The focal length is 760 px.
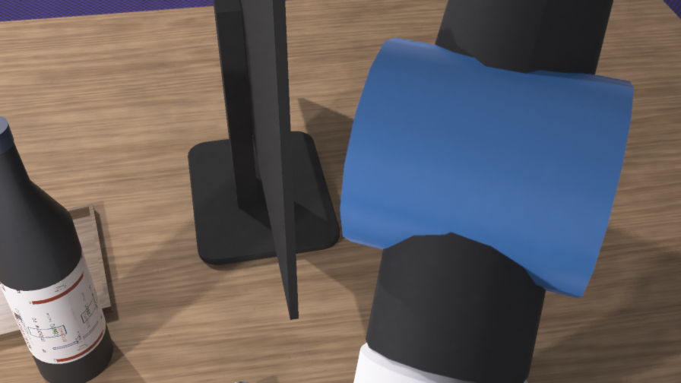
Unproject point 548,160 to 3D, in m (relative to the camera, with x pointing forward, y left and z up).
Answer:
(0.230, -0.063, 0.009)

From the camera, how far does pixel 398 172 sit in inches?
9.49

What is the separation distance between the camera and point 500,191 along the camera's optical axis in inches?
9.20

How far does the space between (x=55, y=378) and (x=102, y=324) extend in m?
0.07

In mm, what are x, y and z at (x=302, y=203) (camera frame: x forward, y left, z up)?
(949, 48, -15)

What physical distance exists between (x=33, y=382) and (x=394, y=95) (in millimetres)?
658

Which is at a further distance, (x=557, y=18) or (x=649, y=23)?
(x=649, y=23)

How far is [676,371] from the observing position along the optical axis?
2.583ft

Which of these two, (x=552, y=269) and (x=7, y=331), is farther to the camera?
(x=7, y=331)

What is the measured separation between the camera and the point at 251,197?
0.94 m

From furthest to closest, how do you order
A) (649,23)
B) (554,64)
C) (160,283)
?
(649,23), (160,283), (554,64)

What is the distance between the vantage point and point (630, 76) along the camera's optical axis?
3.855ft

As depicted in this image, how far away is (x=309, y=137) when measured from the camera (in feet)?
3.42

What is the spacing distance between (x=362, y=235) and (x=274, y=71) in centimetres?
28.4

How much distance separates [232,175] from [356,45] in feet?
1.20

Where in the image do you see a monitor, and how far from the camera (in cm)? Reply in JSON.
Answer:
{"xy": [265, 118], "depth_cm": 66.3}

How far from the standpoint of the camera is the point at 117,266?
2.898ft

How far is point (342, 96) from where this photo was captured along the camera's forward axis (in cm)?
112.9
